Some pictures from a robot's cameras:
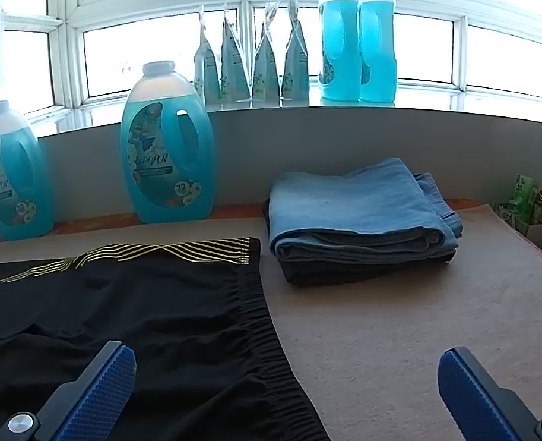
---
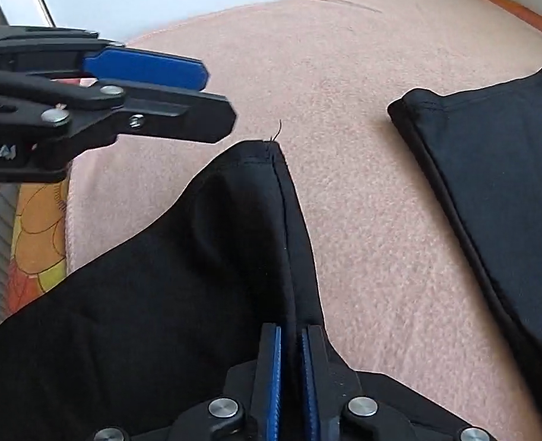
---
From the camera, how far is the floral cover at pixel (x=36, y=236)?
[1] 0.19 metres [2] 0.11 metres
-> [1] 0.19 metres
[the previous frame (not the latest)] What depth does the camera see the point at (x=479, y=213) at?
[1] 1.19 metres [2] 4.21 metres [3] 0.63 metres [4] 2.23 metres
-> [3] 0.63 metres
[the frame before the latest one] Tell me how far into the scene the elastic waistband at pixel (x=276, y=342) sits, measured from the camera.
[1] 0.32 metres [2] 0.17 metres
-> [1] 0.32 metres
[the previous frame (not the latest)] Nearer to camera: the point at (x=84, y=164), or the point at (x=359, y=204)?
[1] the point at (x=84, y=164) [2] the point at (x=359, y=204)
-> [2] the point at (x=359, y=204)
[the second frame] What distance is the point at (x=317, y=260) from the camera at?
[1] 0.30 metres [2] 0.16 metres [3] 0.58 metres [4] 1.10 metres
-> [2] 0.16 metres
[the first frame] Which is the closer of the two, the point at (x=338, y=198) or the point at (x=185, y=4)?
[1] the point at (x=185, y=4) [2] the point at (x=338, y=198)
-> [2] the point at (x=338, y=198)
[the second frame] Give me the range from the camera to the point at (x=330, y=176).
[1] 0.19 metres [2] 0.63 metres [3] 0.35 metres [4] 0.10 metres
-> [1] 0.19 metres
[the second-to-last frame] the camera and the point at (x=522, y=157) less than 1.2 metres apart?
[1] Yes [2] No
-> [1] Yes
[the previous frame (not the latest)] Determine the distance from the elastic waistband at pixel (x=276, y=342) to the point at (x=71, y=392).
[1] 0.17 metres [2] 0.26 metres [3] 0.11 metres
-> [2] 0.26 metres
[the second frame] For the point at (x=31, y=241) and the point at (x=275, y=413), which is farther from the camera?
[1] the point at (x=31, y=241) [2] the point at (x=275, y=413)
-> [1] the point at (x=31, y=241)
